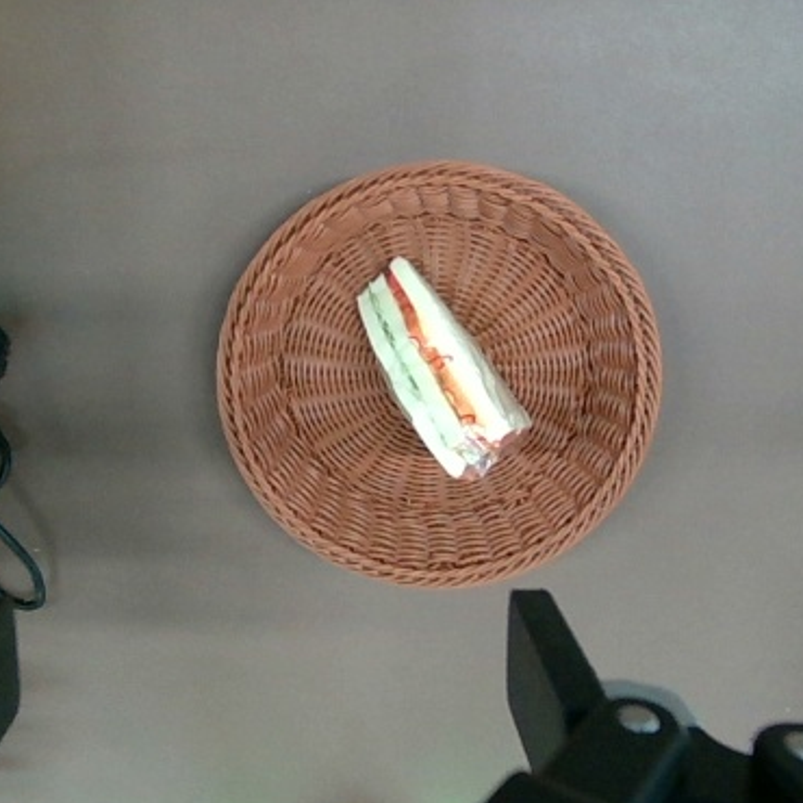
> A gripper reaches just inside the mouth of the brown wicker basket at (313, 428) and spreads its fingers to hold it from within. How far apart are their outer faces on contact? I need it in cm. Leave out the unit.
27.4
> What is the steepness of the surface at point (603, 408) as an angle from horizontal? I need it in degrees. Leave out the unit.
56
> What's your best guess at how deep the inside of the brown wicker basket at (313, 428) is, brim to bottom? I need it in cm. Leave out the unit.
4.4
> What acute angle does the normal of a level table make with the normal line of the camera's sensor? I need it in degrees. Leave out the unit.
18
